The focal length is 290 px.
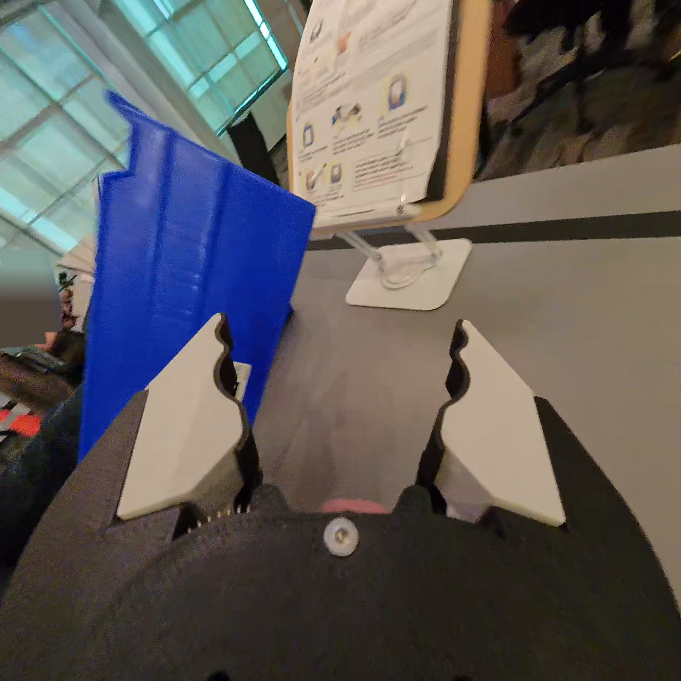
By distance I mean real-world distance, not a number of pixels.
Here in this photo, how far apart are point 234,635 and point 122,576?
0.077ft

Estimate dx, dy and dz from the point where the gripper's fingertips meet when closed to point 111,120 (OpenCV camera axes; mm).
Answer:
(-3137, -3005, 3768)

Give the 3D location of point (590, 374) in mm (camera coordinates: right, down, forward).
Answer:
(276, 37, 316)

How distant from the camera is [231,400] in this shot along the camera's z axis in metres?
0.082

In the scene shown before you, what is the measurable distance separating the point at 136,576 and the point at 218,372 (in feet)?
0.183

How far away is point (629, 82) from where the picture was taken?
5.026 feet

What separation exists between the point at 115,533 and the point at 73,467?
18.91 inches

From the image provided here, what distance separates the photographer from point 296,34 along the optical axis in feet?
14.377

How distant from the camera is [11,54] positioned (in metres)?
3.234

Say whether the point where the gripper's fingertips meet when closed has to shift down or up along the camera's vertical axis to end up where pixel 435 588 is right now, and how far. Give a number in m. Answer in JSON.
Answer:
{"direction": "down", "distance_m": 0.053}

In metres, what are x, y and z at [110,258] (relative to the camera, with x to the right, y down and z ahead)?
(-0.120, -0.043, 0.149)

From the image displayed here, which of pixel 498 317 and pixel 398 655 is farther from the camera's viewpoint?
pixel 498 317

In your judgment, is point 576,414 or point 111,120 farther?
point 111,120

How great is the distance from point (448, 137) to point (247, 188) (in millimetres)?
292

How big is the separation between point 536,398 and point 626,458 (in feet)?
0.950

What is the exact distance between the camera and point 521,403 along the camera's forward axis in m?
0.082

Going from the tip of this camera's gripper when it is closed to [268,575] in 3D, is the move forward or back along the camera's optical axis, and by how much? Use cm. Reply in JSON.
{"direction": "back", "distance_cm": 10.8}

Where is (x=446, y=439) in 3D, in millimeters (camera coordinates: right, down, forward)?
(26, 25, 71)

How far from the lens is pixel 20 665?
0.040 metres

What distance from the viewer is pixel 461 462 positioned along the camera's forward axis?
2.59 inches

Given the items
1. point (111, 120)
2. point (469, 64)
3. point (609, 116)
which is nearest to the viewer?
point (469, 64)

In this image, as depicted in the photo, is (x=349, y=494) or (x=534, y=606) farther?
(x=349, y=494)

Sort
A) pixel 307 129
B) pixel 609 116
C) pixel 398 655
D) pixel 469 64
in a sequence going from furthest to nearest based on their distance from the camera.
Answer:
pixel 609 116 > pixel 307 129 > pixel 469 64 > pixel 398 655

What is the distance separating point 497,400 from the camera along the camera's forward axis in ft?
0.272

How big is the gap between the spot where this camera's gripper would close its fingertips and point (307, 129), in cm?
47.3

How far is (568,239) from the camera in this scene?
16.65 inches
